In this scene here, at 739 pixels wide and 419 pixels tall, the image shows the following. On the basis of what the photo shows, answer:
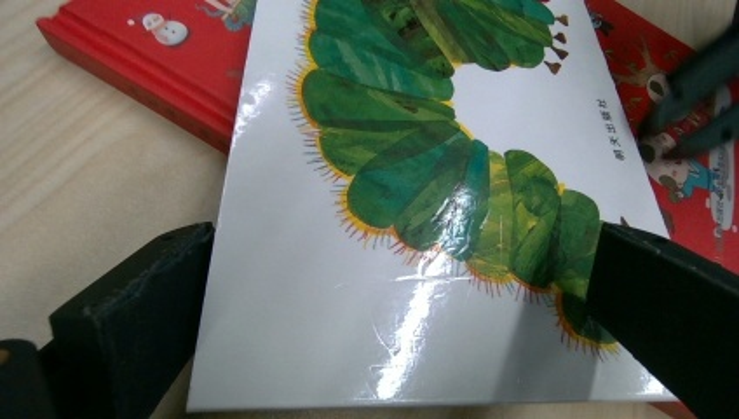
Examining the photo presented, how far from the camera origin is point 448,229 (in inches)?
3.43

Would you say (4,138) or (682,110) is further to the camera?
(682,110)

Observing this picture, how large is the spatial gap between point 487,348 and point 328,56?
0.264 ft

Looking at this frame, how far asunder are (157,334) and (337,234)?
1.45 inches

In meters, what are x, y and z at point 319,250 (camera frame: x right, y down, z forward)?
(-0.010, 0.008, 0.078)

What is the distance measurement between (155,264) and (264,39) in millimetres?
65

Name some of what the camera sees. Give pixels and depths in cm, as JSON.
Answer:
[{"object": "caterpillar book", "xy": [419, 229], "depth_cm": 8.5}]

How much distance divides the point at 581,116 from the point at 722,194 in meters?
0.087

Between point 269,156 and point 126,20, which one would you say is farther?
point 126,20

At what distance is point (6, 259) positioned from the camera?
9.0 centimetres

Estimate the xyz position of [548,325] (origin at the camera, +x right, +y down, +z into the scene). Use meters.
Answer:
(0.040, 0.026, 0.084)

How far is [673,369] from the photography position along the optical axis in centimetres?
6.6

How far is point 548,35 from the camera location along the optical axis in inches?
5.28

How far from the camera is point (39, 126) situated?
0.104 meters

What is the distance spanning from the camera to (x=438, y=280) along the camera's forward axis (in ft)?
0.269

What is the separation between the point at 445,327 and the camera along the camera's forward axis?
7.8 centimetres

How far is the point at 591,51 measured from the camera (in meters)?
0.138
